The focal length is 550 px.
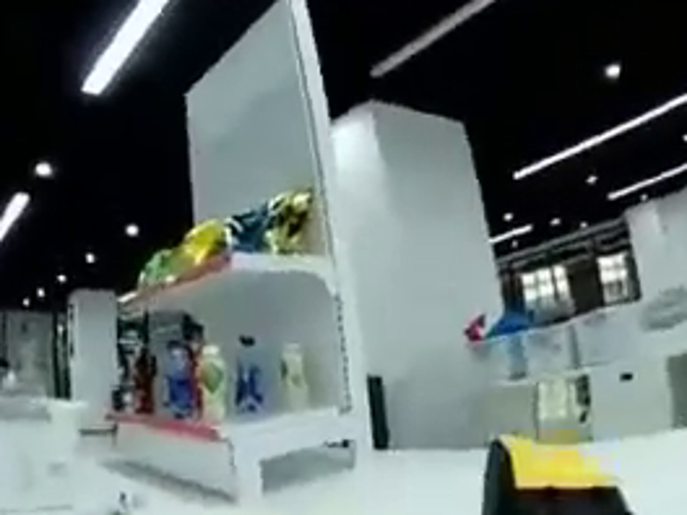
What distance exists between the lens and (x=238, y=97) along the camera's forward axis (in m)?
1.743

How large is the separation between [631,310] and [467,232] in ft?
4.753

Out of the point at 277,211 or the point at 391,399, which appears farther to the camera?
the point at 391,399

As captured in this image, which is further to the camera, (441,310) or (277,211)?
(441,310)

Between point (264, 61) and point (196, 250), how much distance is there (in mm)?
654

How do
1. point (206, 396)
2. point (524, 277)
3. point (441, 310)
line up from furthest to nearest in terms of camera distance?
point (524, 277)
point (441, 310)
point (206, 396)

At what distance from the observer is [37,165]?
3.840m

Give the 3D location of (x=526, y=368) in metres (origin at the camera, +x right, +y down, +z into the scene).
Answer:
(0.965, 0.576, 2.695)

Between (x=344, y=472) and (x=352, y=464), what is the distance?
0.032 m

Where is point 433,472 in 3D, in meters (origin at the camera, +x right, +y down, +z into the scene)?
(0.223, 0.477, 1.162)

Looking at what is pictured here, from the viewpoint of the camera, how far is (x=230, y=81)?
1.776 metres

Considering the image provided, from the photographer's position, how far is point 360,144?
11.000ft

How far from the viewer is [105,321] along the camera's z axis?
696.7 centimetres

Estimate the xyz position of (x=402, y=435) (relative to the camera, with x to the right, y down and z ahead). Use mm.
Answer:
(342, 925, 2772)

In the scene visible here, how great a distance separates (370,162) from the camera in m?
3.281

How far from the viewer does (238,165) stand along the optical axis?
1.737 metres

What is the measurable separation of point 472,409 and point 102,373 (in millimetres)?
5443

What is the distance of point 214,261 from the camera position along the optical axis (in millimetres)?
1251

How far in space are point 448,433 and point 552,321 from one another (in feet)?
2.631

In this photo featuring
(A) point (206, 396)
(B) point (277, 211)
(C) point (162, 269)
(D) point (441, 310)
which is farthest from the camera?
(D) point (441, 310)

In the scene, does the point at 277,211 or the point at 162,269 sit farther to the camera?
the point at 162,269

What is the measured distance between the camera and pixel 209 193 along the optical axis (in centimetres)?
187.7

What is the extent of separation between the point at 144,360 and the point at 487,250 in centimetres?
281.0
